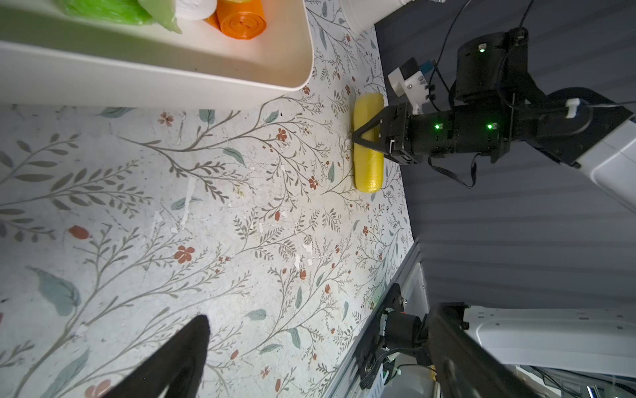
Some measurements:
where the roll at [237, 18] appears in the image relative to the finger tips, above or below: above
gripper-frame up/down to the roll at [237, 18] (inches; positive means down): -5.3
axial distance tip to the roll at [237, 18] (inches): 7.5
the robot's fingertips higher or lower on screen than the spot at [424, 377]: higher
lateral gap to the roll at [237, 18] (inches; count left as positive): 2.9
